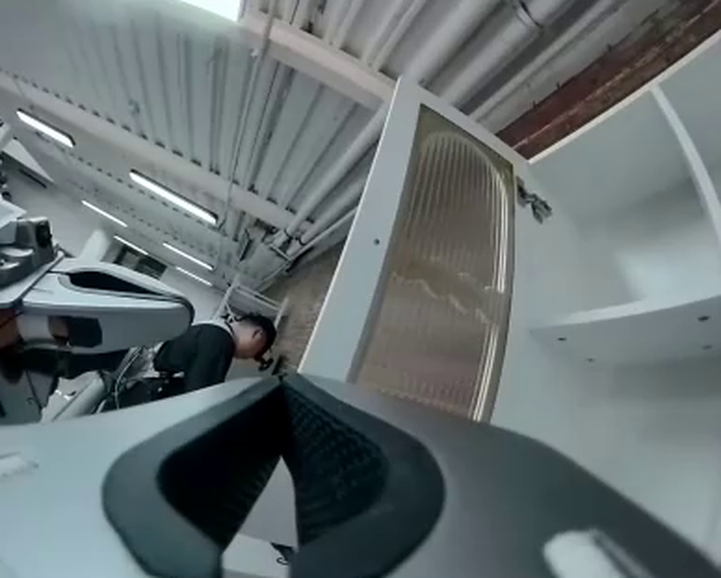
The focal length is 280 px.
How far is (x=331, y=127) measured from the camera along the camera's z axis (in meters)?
1.760

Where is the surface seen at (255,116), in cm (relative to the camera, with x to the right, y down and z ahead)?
(-74.9, -130.8, 176.6)

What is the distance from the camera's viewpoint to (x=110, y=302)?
0.395 ft

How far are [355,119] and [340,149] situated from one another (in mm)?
317

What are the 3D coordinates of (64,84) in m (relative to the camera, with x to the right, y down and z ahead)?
(-3.151, -2.185, 1.450)

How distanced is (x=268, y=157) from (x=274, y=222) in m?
0.848

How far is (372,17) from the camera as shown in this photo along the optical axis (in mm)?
1025

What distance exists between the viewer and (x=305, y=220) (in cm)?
239.7

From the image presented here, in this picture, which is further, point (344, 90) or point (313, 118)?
point (313, 118)

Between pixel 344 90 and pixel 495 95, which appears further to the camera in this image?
pixel 344 90

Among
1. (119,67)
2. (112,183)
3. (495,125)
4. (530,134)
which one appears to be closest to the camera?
(530,134)

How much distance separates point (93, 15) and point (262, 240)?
2940 millimetres

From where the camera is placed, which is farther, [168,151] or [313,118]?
[168,151]

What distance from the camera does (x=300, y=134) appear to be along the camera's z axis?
6.205ft

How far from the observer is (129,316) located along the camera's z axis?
0.419 feet

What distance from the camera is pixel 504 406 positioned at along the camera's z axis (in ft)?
1.268

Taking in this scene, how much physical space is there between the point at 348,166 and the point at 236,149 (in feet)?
4.375

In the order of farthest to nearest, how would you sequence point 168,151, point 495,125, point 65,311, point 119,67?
point 168,151
point 119,67
point 495,125
point 65,311

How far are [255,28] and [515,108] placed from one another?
125.0cm

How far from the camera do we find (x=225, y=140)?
2092 millimetres

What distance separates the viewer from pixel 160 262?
142.14 inches

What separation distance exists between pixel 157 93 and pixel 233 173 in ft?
3.537

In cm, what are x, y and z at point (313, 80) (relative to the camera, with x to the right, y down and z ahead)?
(-23.3, -126.5, 142.0)
